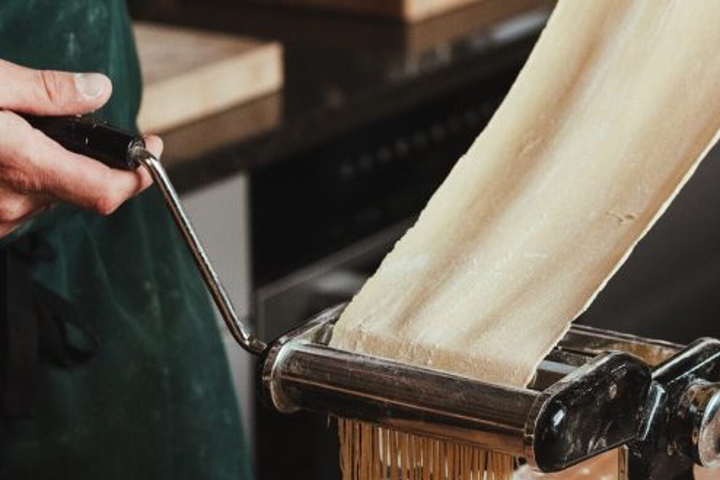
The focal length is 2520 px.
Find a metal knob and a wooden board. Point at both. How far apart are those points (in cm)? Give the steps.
Metal knob: at (709, 422), depth ≈ 119.4 cm
Wooden board: at (200, 73), depth ≈ 194.5 cm
Difference in the image plane ≈ 41.9 cm
Depth difference = 194.5 - 119.4 = 75.1 cm
Straight-line distance = √(difference in the image plane² + depth difference²) = √(41.9² + 75.1²) = 86.0 cm
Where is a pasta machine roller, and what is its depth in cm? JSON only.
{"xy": [531, 426], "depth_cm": 110.1}
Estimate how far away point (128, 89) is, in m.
1.58
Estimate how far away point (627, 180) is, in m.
1.21
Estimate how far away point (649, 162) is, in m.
1.21
